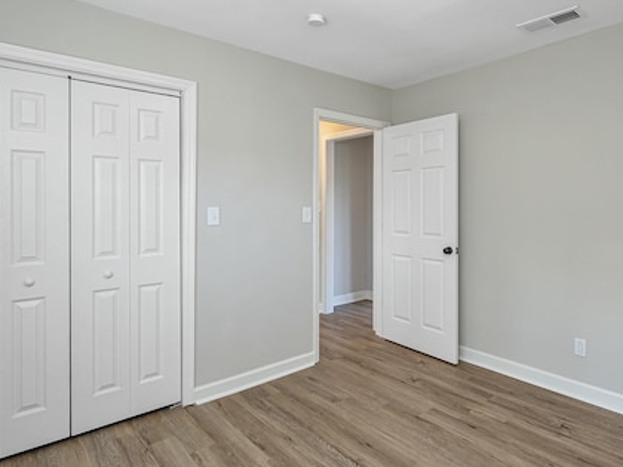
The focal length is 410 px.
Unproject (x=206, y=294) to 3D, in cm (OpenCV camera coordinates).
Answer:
(-71, 42, 285)

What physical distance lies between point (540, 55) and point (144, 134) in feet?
9.09

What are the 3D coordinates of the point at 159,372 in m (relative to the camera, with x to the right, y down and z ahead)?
(-0.97, 0.91, 2.69)

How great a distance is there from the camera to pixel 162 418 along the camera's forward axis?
8.57 feet

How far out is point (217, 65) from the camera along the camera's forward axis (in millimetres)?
2875

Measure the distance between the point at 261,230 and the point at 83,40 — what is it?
1555 millimetres

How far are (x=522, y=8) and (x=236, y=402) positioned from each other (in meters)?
3.06

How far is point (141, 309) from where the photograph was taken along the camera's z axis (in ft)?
8.62

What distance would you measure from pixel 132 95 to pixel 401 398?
262 cm

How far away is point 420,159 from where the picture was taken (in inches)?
140

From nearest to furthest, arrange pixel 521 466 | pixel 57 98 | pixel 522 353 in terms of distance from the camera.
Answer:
1. pixel 521 466
2. pixel 57 98
3. pixel 522 353

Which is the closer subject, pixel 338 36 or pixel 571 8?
pixel 571 8

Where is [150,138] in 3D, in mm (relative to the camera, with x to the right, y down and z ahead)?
(-990, -588, 2631)

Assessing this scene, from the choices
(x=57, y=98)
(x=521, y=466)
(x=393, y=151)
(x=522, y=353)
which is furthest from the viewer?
(x=393, y=151)

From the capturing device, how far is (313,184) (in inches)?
134

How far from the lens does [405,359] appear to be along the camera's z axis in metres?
3.49

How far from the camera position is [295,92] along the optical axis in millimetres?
3248

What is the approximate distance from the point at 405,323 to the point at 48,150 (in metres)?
3.01

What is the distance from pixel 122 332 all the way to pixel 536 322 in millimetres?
2852

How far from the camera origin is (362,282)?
5.91 metres

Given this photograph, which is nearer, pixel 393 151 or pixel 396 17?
pixel 396 17

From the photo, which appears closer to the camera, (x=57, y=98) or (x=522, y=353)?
(x=57, y=98)

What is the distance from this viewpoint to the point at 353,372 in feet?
10.6
